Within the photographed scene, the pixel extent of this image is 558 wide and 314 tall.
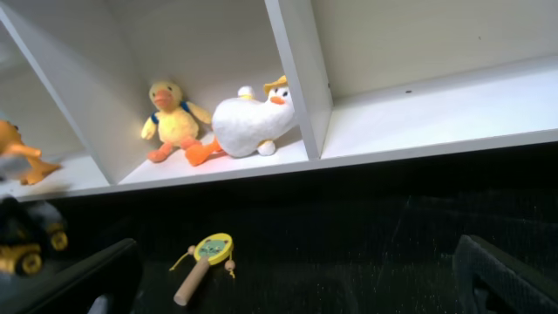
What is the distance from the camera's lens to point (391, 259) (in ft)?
0.917

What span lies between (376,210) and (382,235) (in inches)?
1.62

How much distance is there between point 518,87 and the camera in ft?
1.084

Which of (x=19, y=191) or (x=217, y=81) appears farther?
(x=19, y=191)

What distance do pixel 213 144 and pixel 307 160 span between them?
0.151 metres

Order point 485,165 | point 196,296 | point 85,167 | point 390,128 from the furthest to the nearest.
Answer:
point 85,167 > point 485,165 > point 390,128 > point 196,296

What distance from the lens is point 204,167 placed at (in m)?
0.381

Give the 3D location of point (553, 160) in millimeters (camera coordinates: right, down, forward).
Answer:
(319, 1, 328)

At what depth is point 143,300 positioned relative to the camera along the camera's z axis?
1.080ft

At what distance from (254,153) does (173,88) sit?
8.29 inches

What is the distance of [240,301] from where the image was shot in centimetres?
29.0

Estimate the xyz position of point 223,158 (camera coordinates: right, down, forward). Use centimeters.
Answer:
(-7.3, -0.2, 39.0)

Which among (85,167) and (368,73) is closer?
(368,73)

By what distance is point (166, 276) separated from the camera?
1.161ft

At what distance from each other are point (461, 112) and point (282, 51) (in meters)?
0.213

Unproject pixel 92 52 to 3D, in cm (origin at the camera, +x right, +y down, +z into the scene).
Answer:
(-27.6, -16.0, 42.4)

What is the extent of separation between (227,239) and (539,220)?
0.326 meters

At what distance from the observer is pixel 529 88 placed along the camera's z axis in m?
0.321

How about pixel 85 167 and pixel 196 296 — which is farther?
pixel 85 167

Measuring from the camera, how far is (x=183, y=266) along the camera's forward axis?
0.360 metres

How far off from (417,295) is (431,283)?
0.056 ft

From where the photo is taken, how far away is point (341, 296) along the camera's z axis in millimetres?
262

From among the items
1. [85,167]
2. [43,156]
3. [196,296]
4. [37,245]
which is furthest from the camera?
[43,156]
